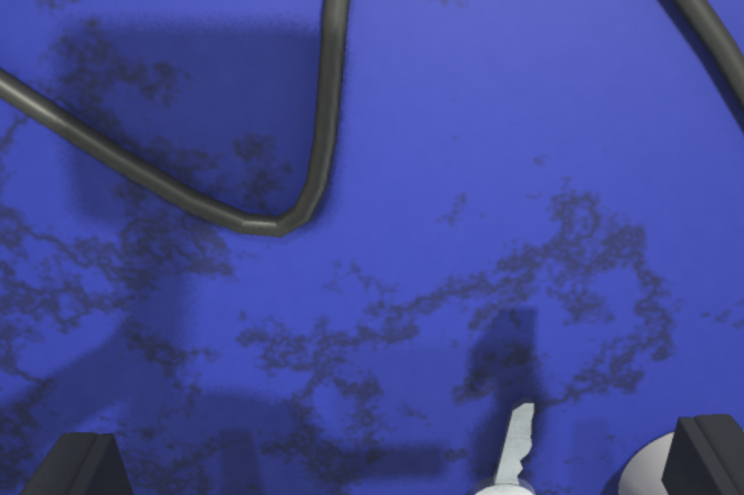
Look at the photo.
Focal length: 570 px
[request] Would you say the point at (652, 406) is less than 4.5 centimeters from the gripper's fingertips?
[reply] no
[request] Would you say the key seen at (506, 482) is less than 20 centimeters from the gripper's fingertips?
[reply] yes
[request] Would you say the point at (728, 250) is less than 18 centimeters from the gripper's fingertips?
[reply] yes
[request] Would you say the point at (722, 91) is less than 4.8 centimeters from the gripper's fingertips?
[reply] no
